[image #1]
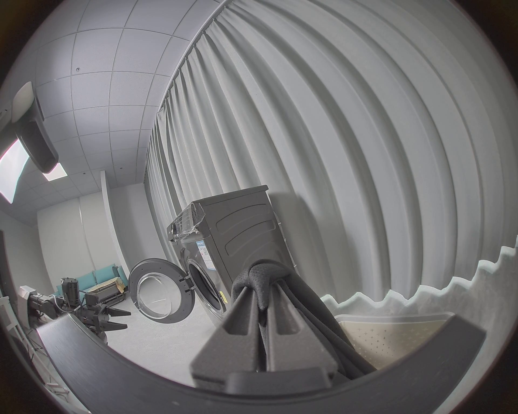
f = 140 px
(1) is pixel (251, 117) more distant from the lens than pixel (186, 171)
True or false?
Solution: false
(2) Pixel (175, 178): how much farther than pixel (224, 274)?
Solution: It's 1217 mm deeper.
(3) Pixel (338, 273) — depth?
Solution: It's 699 mm away.
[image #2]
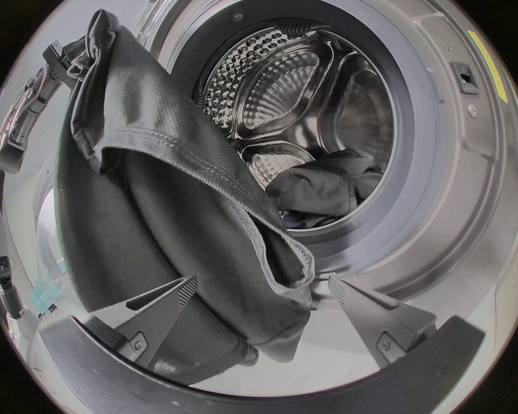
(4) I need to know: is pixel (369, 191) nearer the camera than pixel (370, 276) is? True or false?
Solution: false
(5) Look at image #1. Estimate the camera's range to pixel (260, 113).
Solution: Around 830 mm.
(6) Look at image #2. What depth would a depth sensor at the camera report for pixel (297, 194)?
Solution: That's 221 mm.
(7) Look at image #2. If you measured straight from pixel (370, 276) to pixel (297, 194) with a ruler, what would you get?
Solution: They're about 153 mm apart.
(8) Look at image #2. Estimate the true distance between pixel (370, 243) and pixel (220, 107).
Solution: Roughly 459 mm.
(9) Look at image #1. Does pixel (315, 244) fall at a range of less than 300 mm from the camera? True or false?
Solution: false
